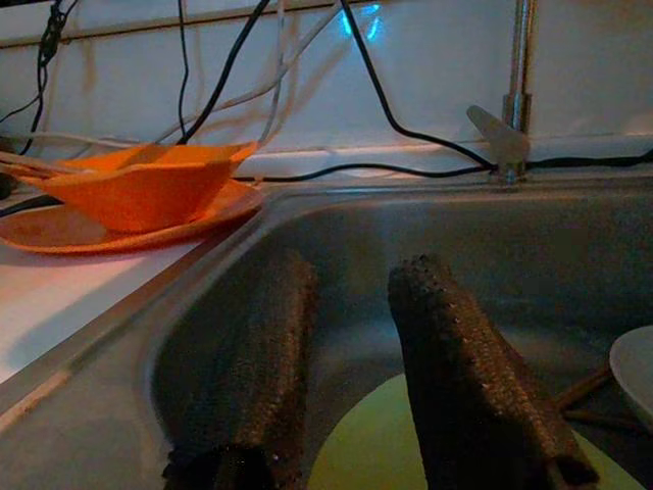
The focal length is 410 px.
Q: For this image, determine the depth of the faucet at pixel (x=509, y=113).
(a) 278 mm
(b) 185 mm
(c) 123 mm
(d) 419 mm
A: d
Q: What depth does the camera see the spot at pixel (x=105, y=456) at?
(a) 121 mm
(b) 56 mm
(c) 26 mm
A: a
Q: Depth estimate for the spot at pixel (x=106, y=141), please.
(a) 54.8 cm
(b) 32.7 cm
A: a
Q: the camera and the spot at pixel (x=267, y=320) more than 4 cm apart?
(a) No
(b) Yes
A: b
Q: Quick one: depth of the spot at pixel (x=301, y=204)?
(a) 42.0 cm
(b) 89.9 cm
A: a
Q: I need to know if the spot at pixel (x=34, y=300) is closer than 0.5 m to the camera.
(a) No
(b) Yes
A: b
